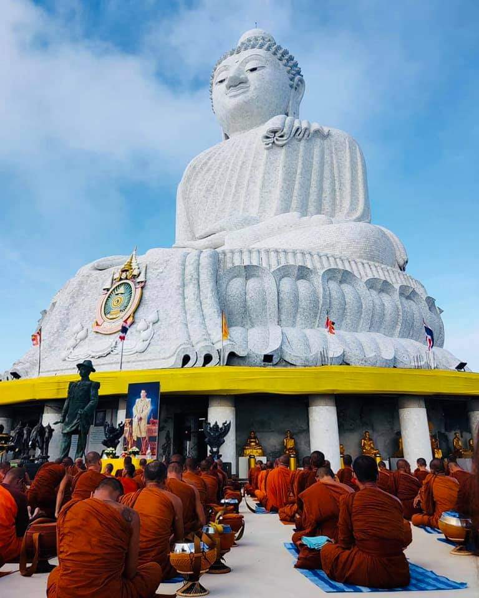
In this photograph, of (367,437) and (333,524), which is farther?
(367,437)

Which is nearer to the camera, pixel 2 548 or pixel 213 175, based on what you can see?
pixel 2 548

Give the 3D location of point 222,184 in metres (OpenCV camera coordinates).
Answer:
(-0.65, -4.37, 18.64)

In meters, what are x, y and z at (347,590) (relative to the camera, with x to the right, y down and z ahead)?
(0.72, 1.95, 3.27)

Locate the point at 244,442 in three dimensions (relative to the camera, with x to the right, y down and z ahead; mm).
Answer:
(111, 3409, 11648)

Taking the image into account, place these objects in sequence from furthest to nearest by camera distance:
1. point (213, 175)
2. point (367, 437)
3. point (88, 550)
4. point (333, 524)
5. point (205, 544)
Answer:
point (213, 175) → point (367, 437) → point (333, 524) → point (205, 544) → point (88, 550)

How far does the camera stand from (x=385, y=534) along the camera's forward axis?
3213 mm

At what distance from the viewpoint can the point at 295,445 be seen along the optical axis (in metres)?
11.6

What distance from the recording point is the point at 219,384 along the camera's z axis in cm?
1030

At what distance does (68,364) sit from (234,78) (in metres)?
13.5

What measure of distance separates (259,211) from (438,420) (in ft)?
29.4

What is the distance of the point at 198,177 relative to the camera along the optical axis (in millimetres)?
19406

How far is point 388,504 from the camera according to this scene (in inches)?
130

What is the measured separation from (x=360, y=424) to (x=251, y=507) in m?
5.06

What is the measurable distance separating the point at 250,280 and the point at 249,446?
4.36 m

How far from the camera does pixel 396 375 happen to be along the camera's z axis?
10875 mm

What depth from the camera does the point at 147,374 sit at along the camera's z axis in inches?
427

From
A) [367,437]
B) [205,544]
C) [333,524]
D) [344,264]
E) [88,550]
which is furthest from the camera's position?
[344,264]

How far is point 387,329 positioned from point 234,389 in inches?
215

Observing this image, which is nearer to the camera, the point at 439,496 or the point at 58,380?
the point at 439,496

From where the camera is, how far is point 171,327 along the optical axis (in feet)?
40.4

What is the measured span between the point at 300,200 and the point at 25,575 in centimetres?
1547

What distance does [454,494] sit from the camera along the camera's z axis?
203 inches
